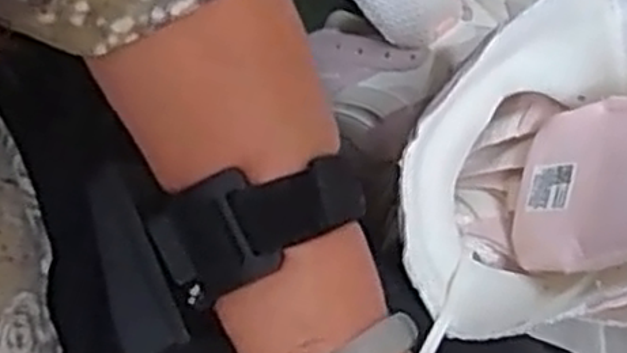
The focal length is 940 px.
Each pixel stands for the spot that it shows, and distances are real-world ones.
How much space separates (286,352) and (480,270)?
0.162 meters

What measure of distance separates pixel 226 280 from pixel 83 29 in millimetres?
89

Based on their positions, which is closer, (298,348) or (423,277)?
(298,348)

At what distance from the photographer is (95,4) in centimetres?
29.3

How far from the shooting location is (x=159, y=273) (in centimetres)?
33.1

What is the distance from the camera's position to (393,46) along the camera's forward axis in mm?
542

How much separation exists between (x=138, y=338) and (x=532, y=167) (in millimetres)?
214

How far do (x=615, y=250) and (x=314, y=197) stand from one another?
0.165 meters

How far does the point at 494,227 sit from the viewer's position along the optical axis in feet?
1.522

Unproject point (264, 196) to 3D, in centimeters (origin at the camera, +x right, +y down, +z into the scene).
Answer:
(-1.5, 0.6, 29.8)

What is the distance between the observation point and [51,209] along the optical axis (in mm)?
372

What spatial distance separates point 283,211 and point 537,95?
219 millimetres

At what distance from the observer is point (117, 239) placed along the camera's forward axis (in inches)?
13.24

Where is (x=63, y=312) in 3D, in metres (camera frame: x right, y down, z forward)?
(-0.092, 0.051, 0.367)

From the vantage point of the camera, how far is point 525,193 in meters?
0.454

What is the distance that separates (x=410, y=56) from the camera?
53.7cm

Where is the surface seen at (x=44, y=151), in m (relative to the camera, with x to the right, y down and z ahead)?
(-0.103, -0.010, 0.380)

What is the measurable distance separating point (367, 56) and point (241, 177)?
267mm

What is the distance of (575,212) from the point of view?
16.72 inches
